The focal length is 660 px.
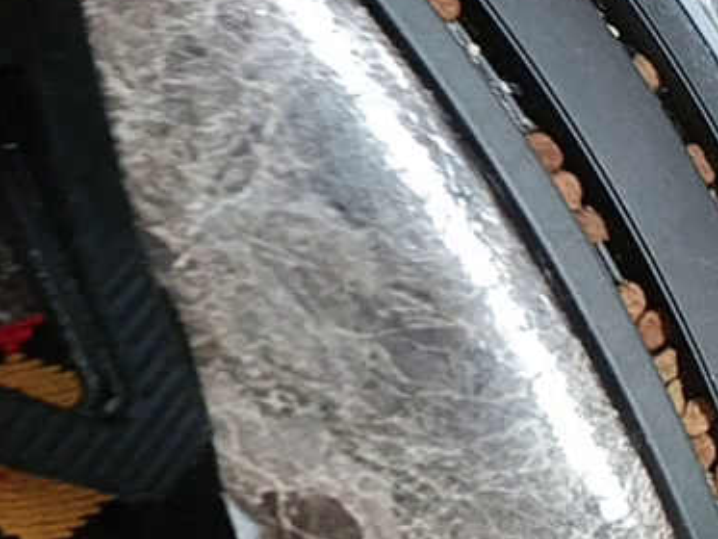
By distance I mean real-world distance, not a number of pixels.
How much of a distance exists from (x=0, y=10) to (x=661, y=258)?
0.378 feet

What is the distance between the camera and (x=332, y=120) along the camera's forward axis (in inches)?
4.44

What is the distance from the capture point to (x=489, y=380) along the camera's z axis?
0.114 m

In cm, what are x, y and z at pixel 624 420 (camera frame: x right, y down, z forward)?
(5.1, 2.8, 11.7)

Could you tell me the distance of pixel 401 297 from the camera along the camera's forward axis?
0.370 ft

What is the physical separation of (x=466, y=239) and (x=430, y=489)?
4.4 centimetres

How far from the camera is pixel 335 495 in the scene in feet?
0.361

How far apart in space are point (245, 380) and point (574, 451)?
0.202 feet

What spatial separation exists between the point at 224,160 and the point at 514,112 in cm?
5.6

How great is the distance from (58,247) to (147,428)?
0.092ft

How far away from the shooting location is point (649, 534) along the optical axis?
0.382 feet

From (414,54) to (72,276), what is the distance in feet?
0.233

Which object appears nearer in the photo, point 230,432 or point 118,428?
point 118,428

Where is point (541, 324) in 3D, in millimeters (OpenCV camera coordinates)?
(33, 10, 115)

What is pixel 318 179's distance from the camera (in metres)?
0.112

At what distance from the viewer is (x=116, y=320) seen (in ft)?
0.266

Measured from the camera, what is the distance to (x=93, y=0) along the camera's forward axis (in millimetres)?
109

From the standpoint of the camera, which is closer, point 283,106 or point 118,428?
point 118,428

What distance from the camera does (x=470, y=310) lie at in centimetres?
11.4

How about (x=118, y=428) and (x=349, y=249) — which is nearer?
(x=118, y=428)

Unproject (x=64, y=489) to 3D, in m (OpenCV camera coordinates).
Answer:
(-0.049, 0.038, 0.100)
